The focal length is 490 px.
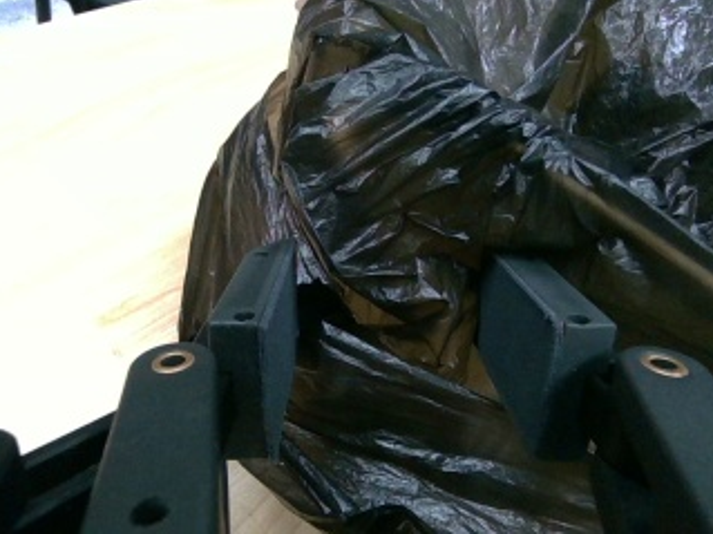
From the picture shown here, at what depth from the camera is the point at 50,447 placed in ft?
0.209

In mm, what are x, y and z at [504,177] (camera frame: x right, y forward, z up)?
(28, 92, 17)

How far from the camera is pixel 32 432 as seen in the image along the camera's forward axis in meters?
0.178

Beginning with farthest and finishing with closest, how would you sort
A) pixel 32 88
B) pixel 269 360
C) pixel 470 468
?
pixel 32 88, pixel 470 468, pixel 269 360

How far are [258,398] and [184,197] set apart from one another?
20.5cm

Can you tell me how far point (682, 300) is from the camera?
87mm

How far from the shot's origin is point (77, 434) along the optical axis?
0.066 metres

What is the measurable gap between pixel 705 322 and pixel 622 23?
0.086m

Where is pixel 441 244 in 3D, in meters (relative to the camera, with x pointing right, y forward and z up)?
(0.017, 0.097, 0.004)

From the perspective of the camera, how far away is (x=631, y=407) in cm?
6.5

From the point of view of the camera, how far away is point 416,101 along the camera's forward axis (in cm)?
9.3

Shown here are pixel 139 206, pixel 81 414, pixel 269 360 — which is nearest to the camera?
pixel 269 360

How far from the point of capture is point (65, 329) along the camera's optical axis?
20.4 cm

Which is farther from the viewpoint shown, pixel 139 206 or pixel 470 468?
pixel 139 206

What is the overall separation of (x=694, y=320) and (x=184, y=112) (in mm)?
290

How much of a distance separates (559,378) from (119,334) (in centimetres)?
18.7

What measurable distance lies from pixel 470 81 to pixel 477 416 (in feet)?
0.244

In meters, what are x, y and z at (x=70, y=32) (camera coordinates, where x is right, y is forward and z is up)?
(-0.203, 0.336, 0.167)

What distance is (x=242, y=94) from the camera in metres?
0.317

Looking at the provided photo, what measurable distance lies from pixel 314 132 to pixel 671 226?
6.7 centimetres

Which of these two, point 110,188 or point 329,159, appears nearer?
point 329,159

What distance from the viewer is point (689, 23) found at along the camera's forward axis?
13.0cm

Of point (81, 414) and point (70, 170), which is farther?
point (70, 170)
